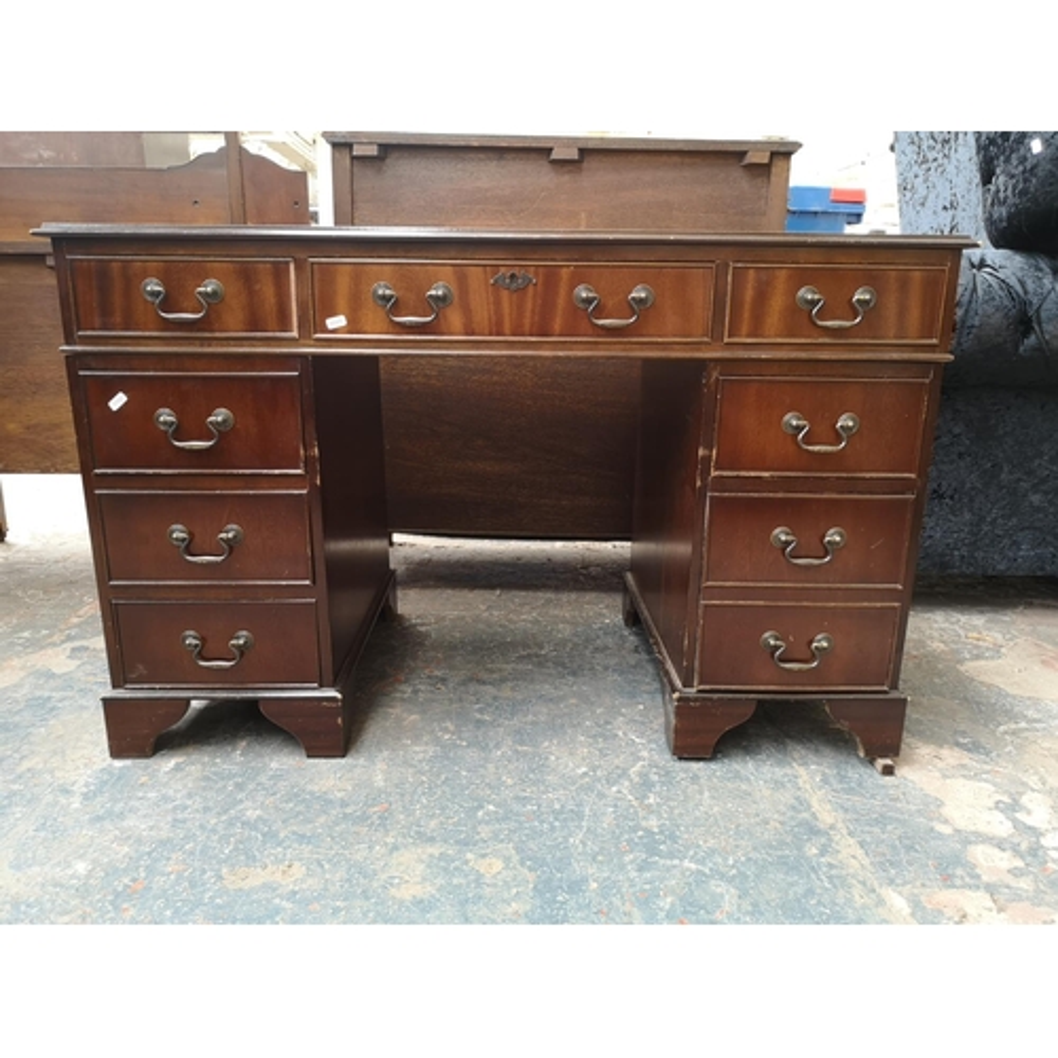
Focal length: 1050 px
Going by actual dimensions, which is the bigger object here, the desk top or the drawer front @ 513,299? -> the desk top
I need to know which is nearer the camera, the desk top or the desk side panel @ 352,498. -> the desk top
what depth is the drawer front @ 513,299 at -> 1.36 m
